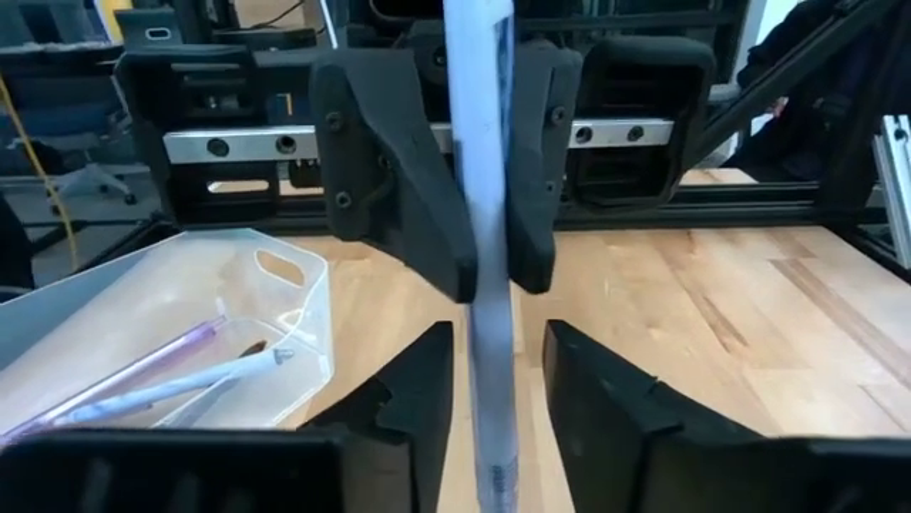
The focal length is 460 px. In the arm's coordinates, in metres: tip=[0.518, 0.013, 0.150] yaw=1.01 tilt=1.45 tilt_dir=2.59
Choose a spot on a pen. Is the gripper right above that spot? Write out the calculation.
Pen: pixel (481, 285)
Where the gripper would land: (502, 342)
Gap right in the image ≈ -0.005 m
Gap up in the image ≈ -0.002 m
Image right, in the arm's axes = (cos(yaw), sin(yaw)) = (cos(1.01), sin(1.01)) = (0.532, 0.847)
Image up, in the arm's axes = (-sin(yaw), cos(yaw)) = (-0.847, 0.532)
Move = gap right * image right + gap up * image up = -0.005 * (0.532, 0.847) + (-0.002) * (-0.847, 0.532) = (-0.001, -0.005) m
New position = tip + move = (0.518, 0.013) + (-0.001, -0.005) = (0.517, 0.008) m
Length of the move = sqrt((-0.001)^2 + (-0.005)^2) = 0.005 m
Lined up (within 0.02 m)? 0.005 < 0.02, so yes
